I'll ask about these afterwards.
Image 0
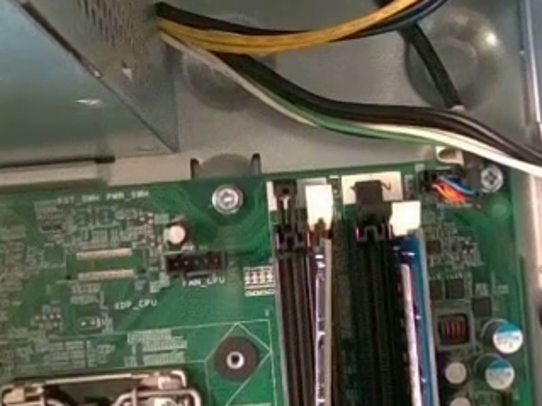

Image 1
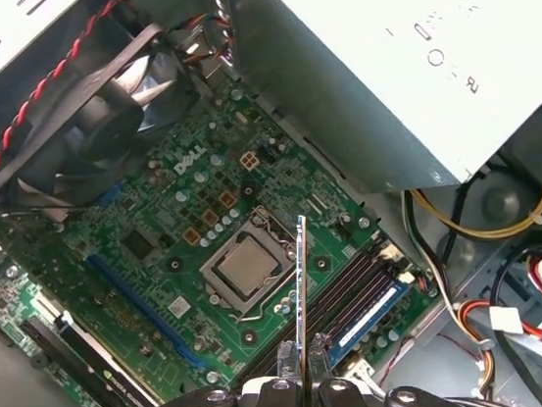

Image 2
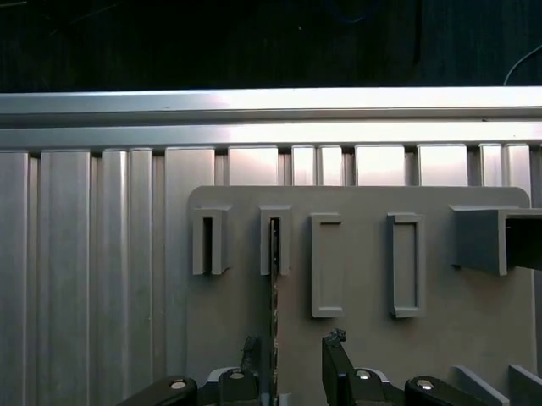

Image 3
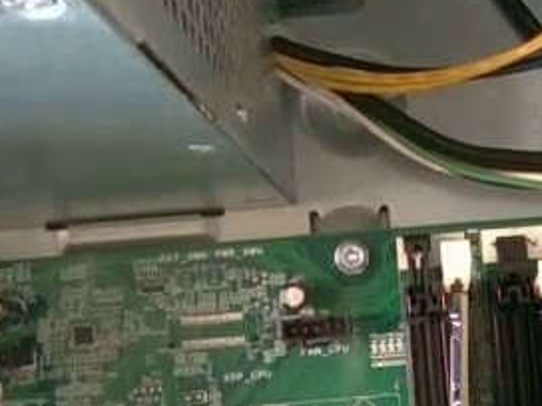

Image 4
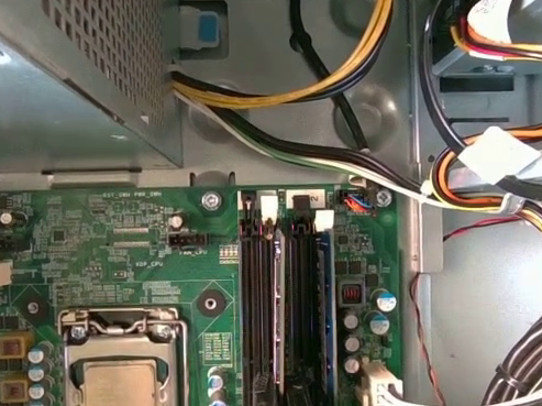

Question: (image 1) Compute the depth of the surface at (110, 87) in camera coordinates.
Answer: Approximately 0.171 m

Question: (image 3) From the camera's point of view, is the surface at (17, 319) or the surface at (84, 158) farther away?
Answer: The surface at (17, 319)

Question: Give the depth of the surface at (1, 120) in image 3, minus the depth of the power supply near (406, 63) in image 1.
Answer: -0.038 m

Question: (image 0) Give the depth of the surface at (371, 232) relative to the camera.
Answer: Approximately 0.174 m

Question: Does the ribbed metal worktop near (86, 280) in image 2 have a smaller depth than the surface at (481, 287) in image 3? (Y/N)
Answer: N

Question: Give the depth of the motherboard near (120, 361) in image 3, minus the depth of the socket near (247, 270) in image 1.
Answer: -0.083 m

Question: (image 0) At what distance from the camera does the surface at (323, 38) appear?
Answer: Approximately 0.153 m

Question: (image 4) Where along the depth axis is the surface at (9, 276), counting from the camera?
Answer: Approximately 0.177 m

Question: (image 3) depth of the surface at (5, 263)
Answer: Approximately 0.202 m

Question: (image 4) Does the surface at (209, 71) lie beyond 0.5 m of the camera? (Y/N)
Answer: N

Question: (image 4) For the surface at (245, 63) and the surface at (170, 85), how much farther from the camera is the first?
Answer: Approximately 0.032 m

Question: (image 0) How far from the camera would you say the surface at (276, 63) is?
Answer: Approximately 0.195 m

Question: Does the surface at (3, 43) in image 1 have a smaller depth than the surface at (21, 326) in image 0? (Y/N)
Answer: Y

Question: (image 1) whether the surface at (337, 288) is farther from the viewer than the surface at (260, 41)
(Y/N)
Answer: Y

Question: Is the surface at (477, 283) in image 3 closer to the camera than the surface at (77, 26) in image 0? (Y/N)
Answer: N

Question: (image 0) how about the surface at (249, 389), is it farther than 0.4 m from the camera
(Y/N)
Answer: N

